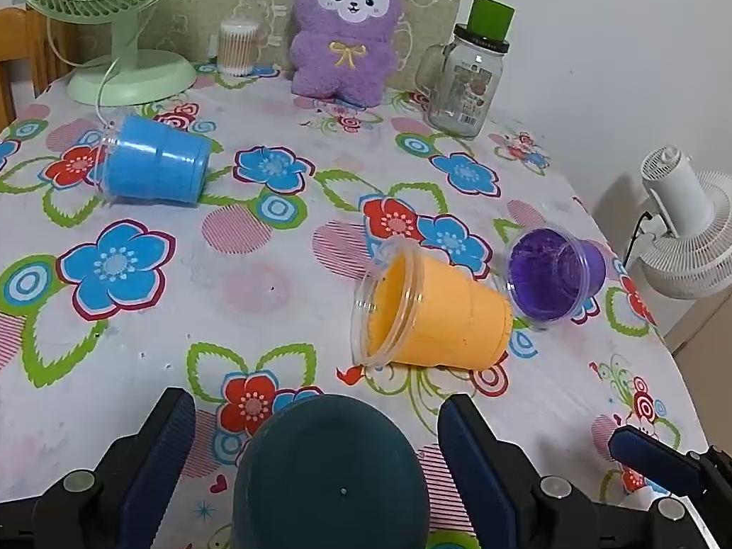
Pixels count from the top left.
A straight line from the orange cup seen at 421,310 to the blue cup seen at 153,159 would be 8.5 inches long.
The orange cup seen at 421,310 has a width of 2.5 inches.
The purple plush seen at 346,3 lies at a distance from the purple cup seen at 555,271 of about 15.6 inches.
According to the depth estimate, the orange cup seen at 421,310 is 8.5 inches from the camera.
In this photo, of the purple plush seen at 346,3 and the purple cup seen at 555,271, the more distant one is the purple plush.
